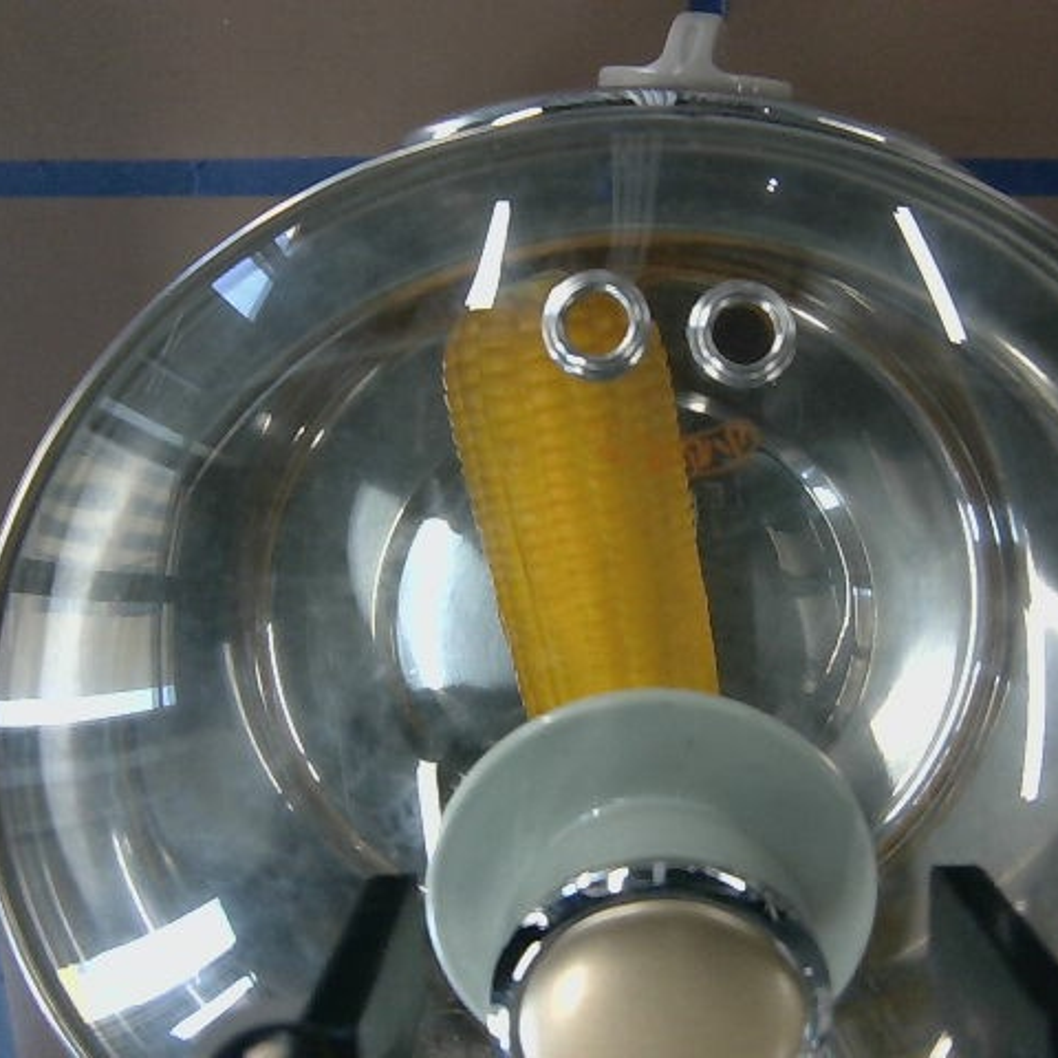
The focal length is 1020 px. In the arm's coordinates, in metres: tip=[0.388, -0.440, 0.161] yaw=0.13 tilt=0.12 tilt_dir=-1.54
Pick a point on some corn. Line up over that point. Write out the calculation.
Corn: pixel (571, 461)
Spot straight below the gripper: (670, 905)
Error right in the picture ≈ -0.017 m
Error up in the picture ≈ 0.061 m
Picture right, in the arm's axes = (cos(yaw), sin(yaw)) = (cos(0.13), sin(0.13)) = (0.992, 0.130)
Picture up, in the arm's axes = (-sin(yaw), cos(yaw)) = (-0.130, 0.992)
Move = error right × picture right + error up × picture up = -0.017 × (0.992, 0.130) + 0.061 × (-0.130, 0.992) = (-0.025, 0.058) m
Target = tip + move = (0.388, -0.440) + (-0.025, 0.058) = (0.363, -0.382) m
Distance to move = √((-0.025)² + 0.058²) = 0.063 m
Lined up already (within 0.02 m)? 0.063 ≥ 0.02, so no
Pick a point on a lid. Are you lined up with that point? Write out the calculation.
Lid: pixel (988, 560)
Spot straight below the gripper: (670, 905)
Error right in the picture ≈ 0.080 m
Error up in the picture ≈ 0.032 m
Picture right, in the arm's axes = (cos(yaw), sin(yaw)) = (cos(0.13), sin(0.13)) = (0.992, 0.130)
Picture up, in the arm's axes = (-sin(yaw), cos(yaw)) = (-0.130, 0.992)
Move = error right × picture right + error up × picture up = 0.080 × (0.992, 0.130) + 0.032 × (-0.130, 0.992) = (0.075, 0.042) m
Target = tip + move = (0.388, -0.440) + (0.075, 0.042) = (0.463, -0.398) m
Distance to move = √(0.075² + 0.042²) = 0.086 m
Lined up (within 0.02 m)? 0.086 ≥ 0.02, so no
